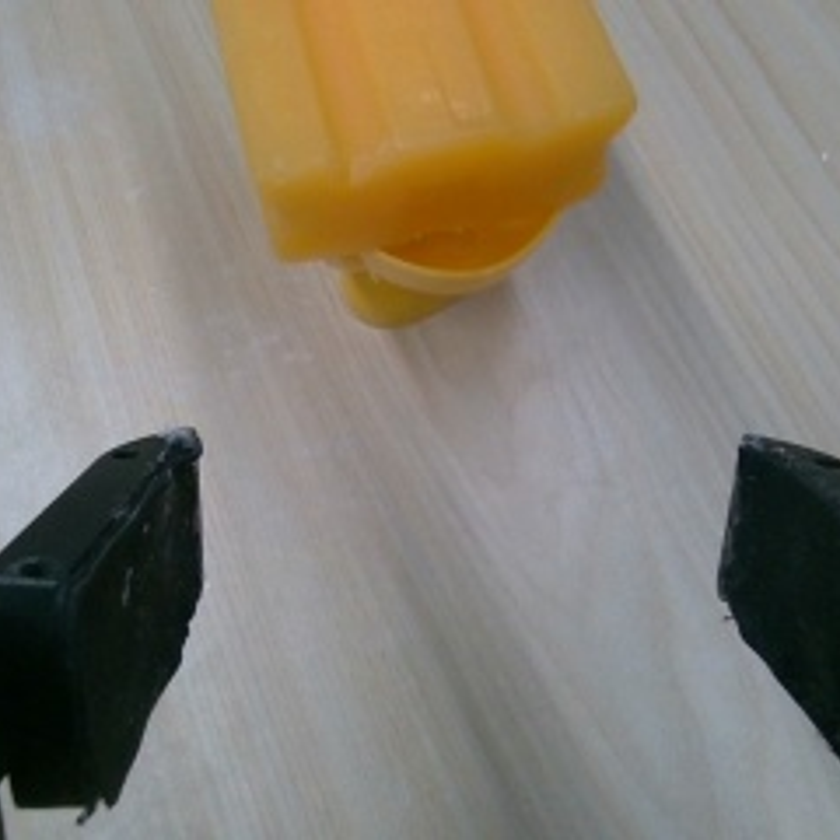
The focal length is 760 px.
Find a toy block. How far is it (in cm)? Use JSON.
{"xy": [428, 120], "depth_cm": 13.5}
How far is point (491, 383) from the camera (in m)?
0.21
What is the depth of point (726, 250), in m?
0.22
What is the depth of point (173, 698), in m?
0.18
